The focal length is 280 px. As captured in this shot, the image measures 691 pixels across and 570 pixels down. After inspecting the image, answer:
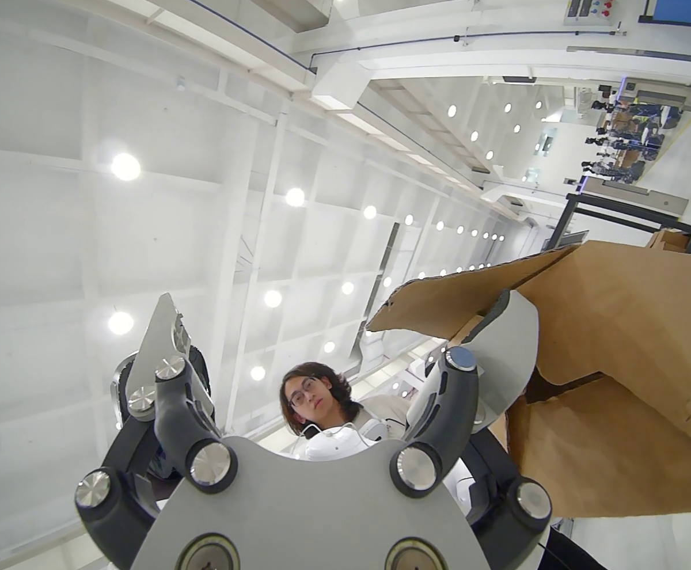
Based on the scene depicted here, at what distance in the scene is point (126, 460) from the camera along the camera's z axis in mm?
69

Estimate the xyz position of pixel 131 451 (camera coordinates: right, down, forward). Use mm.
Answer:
(-59, 46, 70)

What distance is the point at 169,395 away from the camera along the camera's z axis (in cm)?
7.3

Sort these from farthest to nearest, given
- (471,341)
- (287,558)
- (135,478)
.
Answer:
(471,341) → (135,478) → (287,558)

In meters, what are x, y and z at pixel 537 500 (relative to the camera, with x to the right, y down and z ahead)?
(0.047, 0.053, 0.068)

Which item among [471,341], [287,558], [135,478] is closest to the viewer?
[287,558]

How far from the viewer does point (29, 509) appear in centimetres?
224.8

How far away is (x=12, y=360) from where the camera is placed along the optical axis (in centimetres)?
195.8

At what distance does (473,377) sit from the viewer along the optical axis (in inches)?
3.11

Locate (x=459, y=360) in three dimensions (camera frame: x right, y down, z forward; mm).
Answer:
(32, 22, 82)

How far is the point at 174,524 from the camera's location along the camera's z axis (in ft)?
0.158

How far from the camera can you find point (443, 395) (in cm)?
7.6

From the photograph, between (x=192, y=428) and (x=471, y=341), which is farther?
(x=471, y=341)

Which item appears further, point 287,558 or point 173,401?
point 173,401

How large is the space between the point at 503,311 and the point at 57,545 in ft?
15.627

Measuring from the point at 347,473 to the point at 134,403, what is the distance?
0.064m

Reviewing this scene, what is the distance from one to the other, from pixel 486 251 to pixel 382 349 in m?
3.132

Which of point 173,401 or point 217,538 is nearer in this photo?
point 217,538

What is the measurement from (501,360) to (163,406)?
97 millimetres

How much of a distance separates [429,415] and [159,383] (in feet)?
0.245

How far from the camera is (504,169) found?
5355mm

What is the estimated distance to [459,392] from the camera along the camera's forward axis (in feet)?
0.247

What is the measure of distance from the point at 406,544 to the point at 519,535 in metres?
0.032
